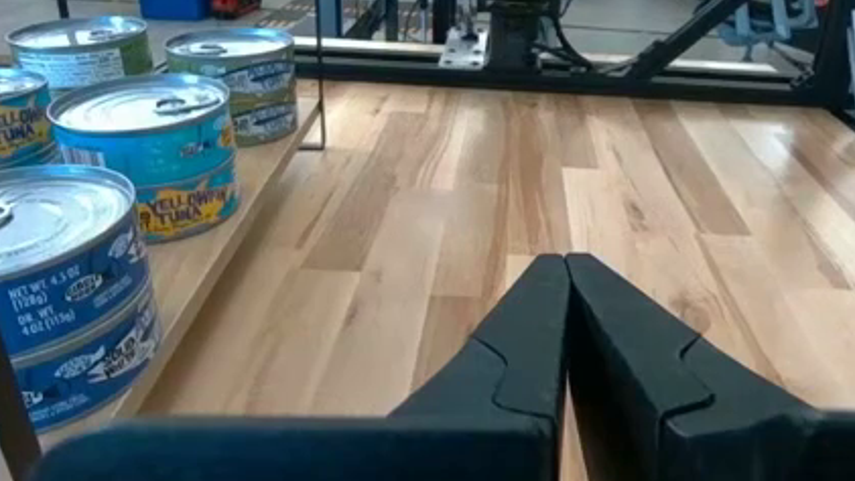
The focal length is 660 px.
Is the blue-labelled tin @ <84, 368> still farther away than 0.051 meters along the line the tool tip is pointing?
Yes.
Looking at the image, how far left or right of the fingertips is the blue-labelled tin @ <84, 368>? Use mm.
157 millimeters left.
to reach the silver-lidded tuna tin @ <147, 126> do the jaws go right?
No.
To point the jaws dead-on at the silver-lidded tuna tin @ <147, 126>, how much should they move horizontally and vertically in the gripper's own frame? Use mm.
183 millimeters left, then 30 millimeters down.
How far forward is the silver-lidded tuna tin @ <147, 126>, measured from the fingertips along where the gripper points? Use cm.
About 20.3 centimeters.
